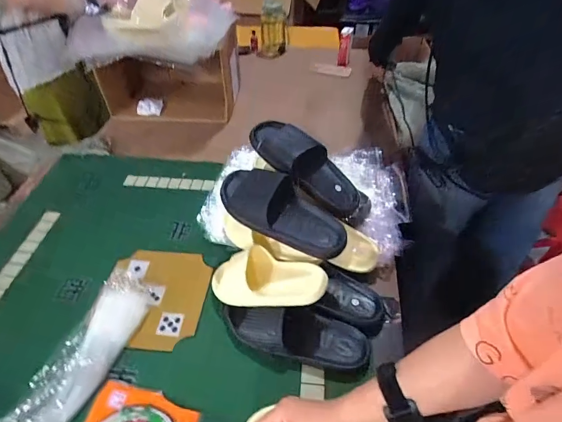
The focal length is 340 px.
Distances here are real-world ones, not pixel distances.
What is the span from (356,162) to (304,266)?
1.286 ft

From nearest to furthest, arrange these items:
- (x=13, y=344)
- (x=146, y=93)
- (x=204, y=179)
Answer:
(x=13, y=344)
(x=204, y=179)
(x=146, y=93)

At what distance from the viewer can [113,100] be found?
1.236 metres

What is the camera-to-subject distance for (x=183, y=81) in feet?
4.185

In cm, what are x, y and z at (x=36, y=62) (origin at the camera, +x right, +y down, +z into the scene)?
(-79.1, -48.0, 110.2)

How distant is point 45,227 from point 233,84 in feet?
2.236

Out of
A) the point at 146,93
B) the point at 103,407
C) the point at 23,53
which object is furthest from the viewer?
the point at 146,93

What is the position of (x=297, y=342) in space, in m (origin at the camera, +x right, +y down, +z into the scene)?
(0.030, 0.227, 0.584)

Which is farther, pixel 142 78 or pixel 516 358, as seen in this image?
pixel 142 78

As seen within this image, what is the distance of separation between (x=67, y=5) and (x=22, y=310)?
0.811m

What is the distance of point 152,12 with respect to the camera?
0.872 m

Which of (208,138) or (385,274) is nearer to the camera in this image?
(385,274)

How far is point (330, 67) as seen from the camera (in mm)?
1359

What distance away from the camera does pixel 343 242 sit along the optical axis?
23.35 inches

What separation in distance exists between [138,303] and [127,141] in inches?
24.29

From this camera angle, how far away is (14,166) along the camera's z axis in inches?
47.01

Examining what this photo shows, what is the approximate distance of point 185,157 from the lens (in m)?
1.161

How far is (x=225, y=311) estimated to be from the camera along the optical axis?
643mm

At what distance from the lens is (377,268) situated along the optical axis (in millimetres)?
700

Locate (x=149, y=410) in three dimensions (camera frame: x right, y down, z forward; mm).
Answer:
(-210, 319, 543)

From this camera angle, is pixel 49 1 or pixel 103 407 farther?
pixel 49 1

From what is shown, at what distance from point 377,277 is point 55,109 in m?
1.214

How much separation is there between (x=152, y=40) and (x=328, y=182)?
2.153 feet
